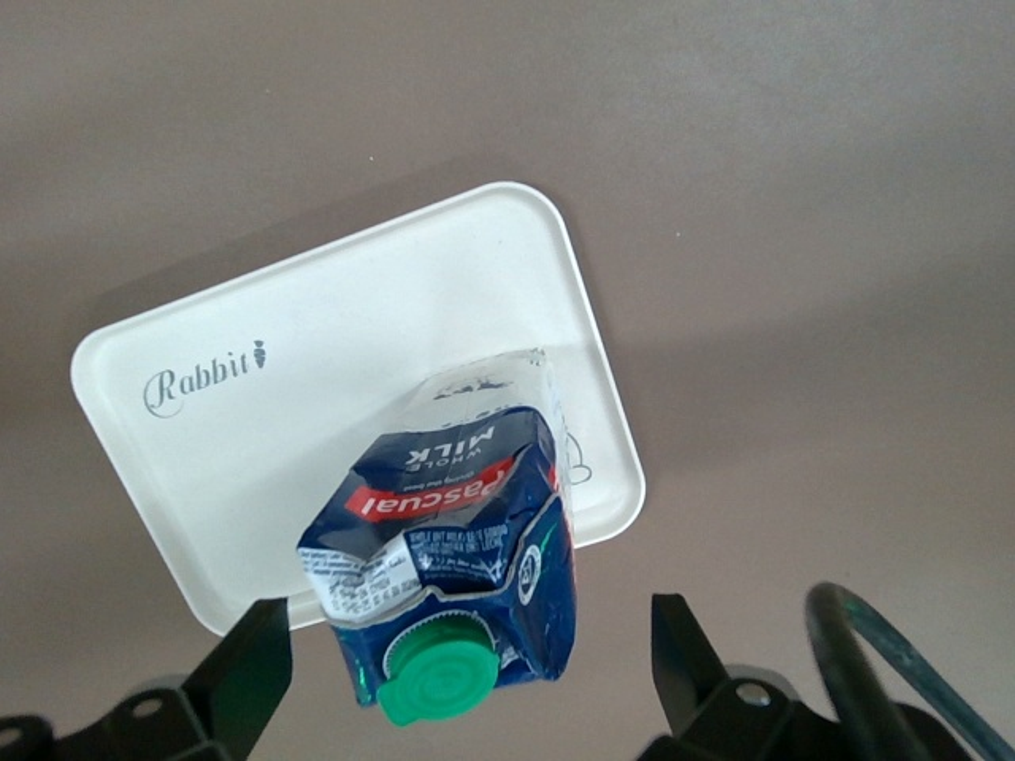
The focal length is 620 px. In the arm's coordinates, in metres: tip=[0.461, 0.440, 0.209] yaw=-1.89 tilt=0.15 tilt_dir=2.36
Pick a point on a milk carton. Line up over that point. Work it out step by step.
Milk carton: pixel (451, 538)
Going straight down, the gripper lands at: (471, 606)
Offset right in the picture ≈ -0.004 m
Offset up in the picture ≈ 0.025 m
Picture right, in the arm's axes = (cos(yaw), sin(yaw)) = (cos(-1.89), sin(-1.89)) = (-0.314, -0.949)
Picture up, in the arm's axes = (-sin(yaw), cos(yaw)) = (0.949, -0.314)
Move = offset right * picture right + offset up * picture up = -0.004 * (-0.314, -0.949) + 0.025 * (0.949, -0.314) = (0.025, -0.004) m
Goal = tip + move = (0.461, 0.440) + (0.025, -0.004) = (0.486, 0.436) m
Distance to move = sqrt(0.025^2 + (-0.004)^2) = 0.025 m
Already lined up (within 0.02 m)? 0.025 >= 0.02, so no
